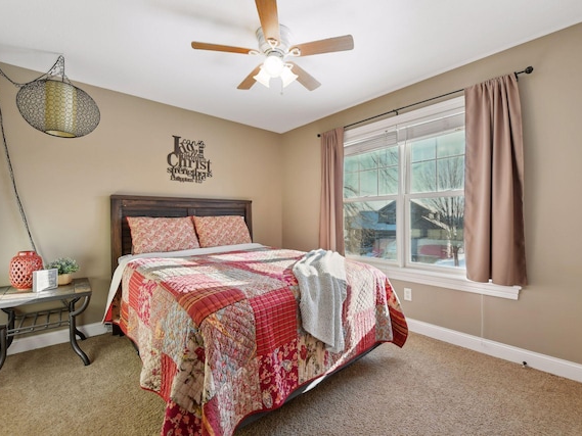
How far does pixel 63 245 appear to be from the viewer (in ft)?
8.67

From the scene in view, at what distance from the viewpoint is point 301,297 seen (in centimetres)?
157

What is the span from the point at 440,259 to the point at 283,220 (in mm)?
2320

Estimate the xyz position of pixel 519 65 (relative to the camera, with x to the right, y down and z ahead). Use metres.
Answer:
(1.77, -1.18, 2.10)

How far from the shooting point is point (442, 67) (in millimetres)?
2460

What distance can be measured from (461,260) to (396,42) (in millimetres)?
1936

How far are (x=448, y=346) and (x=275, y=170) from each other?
3108 millimetres

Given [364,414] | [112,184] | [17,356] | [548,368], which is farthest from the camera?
[112,184]

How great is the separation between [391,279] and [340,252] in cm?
66

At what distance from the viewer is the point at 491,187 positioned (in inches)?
85.2

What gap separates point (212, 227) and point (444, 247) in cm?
244

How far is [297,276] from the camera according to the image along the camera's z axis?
1.70 m

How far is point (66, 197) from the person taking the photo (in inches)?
105

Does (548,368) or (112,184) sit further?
(112,184)

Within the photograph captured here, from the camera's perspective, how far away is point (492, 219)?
7.01ft

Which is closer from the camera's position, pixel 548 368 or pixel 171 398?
pixel 171 398

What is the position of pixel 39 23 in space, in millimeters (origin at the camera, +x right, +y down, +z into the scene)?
(-1727, -1336, 1949)

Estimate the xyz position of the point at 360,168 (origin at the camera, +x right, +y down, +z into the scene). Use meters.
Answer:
(0.84, -0.59, 3.32)

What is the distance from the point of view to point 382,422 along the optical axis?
1520 millimetres

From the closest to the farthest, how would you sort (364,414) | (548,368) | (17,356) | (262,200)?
(364,414)
(548,368)
(17,356)
(262,200)

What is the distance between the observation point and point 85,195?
274 centimetres

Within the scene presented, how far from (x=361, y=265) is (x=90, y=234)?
2.61 m

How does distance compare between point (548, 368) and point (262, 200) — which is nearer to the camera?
point (548, 368)
